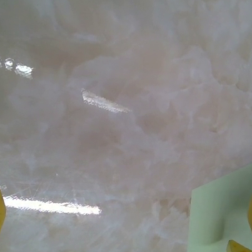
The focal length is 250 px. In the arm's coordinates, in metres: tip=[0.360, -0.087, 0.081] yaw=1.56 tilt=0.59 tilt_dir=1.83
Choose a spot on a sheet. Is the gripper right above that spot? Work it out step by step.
Sheet: pixel (241, 194)
Going straight down, the gripper lands at: (65, 139)
Error right in the picture: about 0.189 m
Error up in the picture: about -0.107 m
Picture right, in the arm's axes = (cos(yaw), sin(yaw)) = (cos(1.56), sin(1.56)) = (0.011, 1.000)
Picture up, in the arm's axes = (-sin(yaw), cos(yaw)) = (-1.000, 0.011)
Move = error right * picture right + error up * picture up = 0.189 * (0.011, 1.000) + (-0.107) * (-1.000, 0.011) = (0.109, 0.188) m
New position = tip + move = (0.360, -0.087) + (0.109, 0.188) = (0.469, 0.101) m
Distance to move = sqrt(0.109^2 + 0.188^2) = 0.217 m
Lined up (within 0.02 m)? 0.217 >= 0.02, so no
